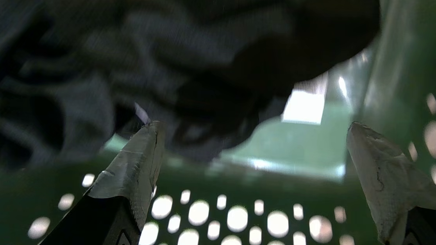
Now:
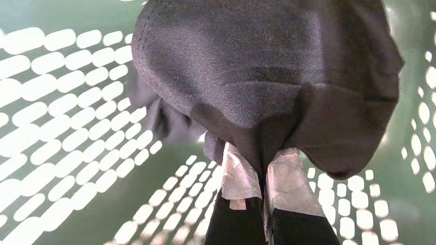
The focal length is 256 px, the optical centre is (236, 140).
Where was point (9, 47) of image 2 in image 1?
out of view
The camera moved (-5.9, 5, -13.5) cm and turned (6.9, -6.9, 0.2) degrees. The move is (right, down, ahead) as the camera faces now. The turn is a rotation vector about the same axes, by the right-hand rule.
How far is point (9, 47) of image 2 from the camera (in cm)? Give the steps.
In image 1: out of view, so can't triangulate
Depth ≈ 20.5 cm
